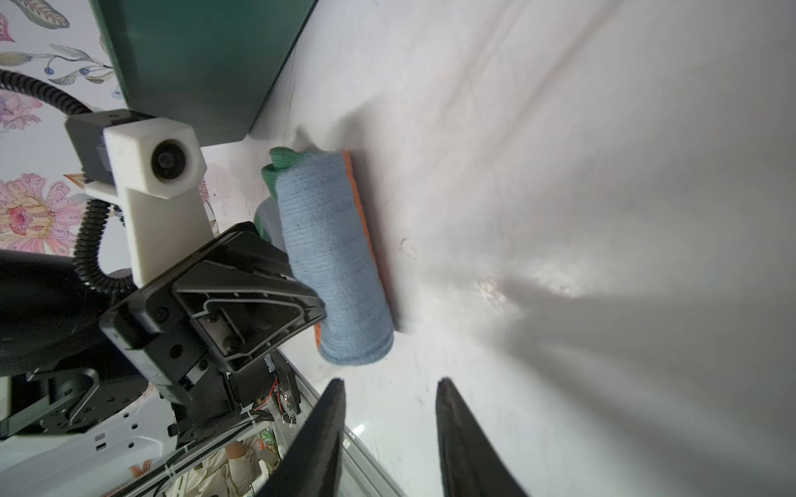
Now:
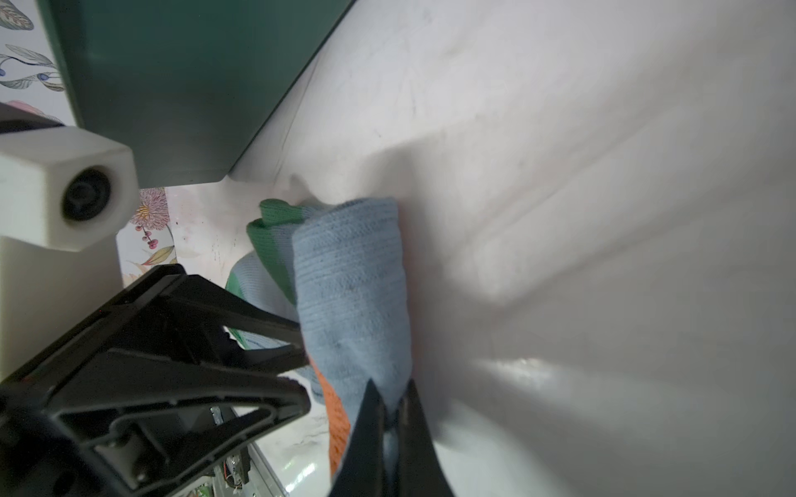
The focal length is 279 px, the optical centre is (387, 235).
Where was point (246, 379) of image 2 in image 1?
moved
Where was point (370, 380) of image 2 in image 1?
moved
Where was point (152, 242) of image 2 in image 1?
hidden
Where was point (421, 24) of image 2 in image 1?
out of view
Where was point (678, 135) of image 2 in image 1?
out of view
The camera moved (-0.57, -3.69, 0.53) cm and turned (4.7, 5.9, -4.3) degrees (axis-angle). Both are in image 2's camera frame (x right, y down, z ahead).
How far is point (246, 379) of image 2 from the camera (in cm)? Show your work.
Match in image 1: it moved, so can't triangulate
Estimated depth ~ 11.1 cm
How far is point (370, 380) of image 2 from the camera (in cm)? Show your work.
Match in image 1: it moved, so can't triangulate
Estimated depth ~ 8.4 cm
